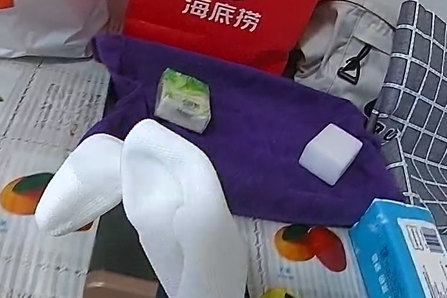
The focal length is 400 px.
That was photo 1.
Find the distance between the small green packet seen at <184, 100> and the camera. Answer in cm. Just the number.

39.5

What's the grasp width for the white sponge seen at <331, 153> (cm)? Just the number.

5.2

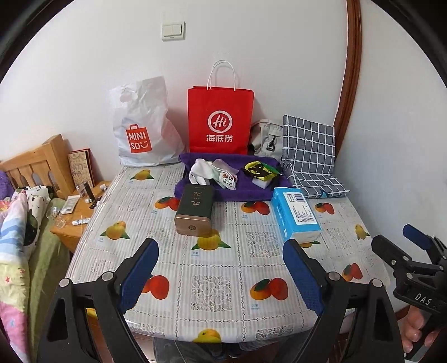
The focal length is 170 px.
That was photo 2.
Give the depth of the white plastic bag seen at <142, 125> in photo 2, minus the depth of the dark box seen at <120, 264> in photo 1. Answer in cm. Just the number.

23.9

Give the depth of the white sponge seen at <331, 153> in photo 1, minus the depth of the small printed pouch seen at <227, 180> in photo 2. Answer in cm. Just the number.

-9.3

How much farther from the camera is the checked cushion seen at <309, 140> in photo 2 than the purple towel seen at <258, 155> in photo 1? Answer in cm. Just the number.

14.5

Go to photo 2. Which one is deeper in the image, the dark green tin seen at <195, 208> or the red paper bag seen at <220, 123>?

red paper bag

